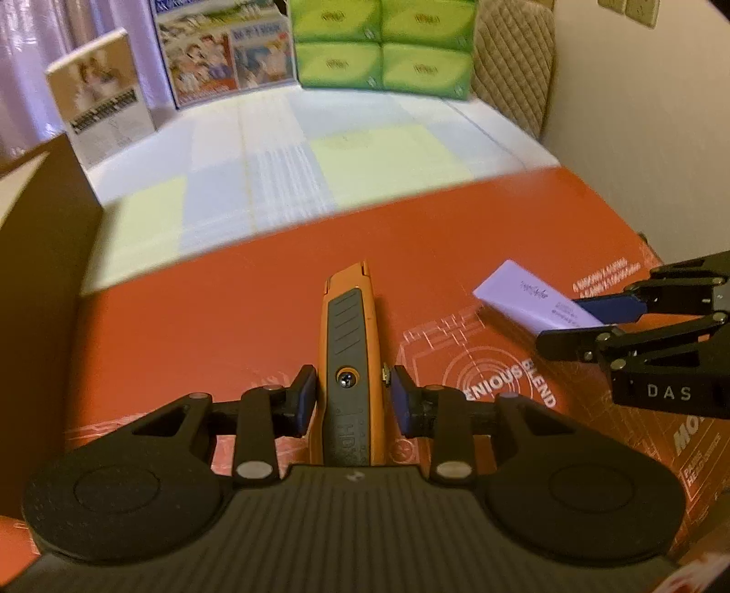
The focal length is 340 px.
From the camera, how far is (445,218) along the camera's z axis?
290 millimetres

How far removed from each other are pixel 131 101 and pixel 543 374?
0.589 meters

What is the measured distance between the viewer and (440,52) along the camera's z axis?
387 millimetres

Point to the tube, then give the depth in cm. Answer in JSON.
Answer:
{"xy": [534, 302], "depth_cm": 19.2}

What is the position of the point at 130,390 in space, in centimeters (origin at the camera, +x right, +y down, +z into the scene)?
(-16.1, 7.2, 19.7)

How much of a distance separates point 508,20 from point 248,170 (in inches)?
27.00

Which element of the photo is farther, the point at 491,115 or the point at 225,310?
the point at 491,115

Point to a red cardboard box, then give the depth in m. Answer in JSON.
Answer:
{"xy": [204, 327], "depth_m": 0.229}

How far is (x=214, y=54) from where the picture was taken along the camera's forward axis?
417 millimetres

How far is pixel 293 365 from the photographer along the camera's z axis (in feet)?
0.695

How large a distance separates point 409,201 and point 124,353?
0.904ft

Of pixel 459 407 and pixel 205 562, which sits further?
pixel 459 407

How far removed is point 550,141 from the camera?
81.0 centimetres

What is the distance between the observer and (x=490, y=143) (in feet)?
1.221

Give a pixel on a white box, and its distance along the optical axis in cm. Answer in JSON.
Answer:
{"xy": [102, 96], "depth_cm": 32.5}

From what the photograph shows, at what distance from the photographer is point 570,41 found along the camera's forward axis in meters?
0.574

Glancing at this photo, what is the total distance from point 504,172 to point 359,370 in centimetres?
29.4

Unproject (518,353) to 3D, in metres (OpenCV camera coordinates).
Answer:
(0.110, 0.044, 0.210)

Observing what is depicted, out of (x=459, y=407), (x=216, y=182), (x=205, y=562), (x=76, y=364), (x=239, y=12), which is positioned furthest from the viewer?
(x=239, y=12)

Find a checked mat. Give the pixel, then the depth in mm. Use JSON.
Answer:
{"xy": [319, 174], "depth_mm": 332}

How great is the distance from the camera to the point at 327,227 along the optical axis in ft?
0.935
